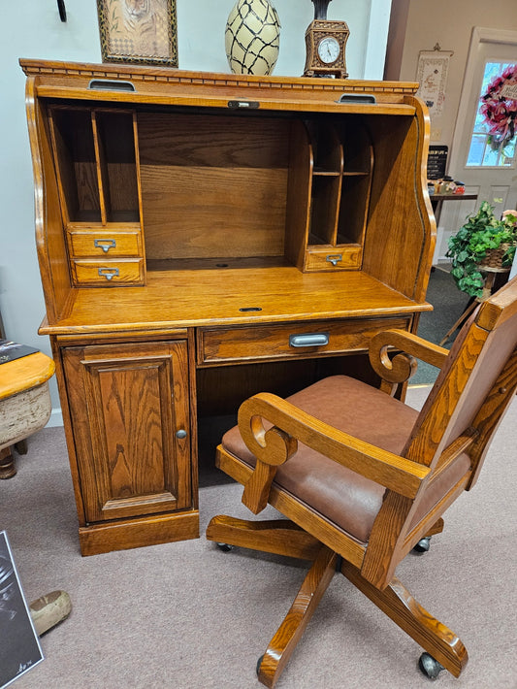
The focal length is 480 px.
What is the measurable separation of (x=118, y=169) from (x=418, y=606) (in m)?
1.65

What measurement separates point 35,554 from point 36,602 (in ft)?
0.90

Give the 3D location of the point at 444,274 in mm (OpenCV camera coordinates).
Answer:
(1838, -694, 4738)

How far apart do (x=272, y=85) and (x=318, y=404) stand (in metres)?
0.95

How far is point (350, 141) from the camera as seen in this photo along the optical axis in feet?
5.87

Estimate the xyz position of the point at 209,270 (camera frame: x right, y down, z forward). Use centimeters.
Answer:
(-18, -27, 174)

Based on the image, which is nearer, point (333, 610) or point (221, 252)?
point (333, 610)

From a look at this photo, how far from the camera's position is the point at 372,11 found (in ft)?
5.92

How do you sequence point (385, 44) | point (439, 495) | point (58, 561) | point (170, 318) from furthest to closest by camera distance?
point (385, 44)
point (58, 561)
point (170, 318)
point (439, 495)

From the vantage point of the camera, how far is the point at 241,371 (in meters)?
2.20

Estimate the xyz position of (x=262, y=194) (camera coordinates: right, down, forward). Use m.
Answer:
(0.01, -0.58, 1.84)

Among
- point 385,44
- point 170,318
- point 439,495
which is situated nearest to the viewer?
point 439,495

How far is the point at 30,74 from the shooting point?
1.28 meters

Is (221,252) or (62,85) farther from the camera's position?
(221,252)

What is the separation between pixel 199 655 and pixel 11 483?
107 cm

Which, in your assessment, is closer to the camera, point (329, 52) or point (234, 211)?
point (329, 52)

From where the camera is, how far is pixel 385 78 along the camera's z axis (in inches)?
74.2

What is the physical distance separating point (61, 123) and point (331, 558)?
61.1 inches

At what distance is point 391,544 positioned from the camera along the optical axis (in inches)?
38.3

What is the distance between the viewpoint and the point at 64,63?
127 cm

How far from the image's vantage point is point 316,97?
4.82 feet

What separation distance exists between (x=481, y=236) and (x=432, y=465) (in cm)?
232

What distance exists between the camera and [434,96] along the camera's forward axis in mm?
4770
